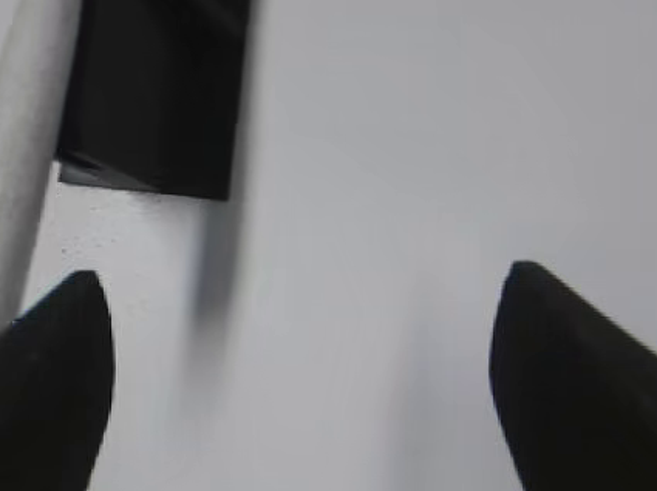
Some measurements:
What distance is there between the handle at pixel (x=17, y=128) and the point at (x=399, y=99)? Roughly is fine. 188 millimeters
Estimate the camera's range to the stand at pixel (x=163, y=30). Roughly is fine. 301 millimeters
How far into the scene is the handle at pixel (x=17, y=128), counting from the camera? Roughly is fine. 202 millimeters
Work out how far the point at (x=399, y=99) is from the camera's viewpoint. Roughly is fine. 345 millimeters
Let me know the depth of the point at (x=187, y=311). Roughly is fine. 341 millimeters
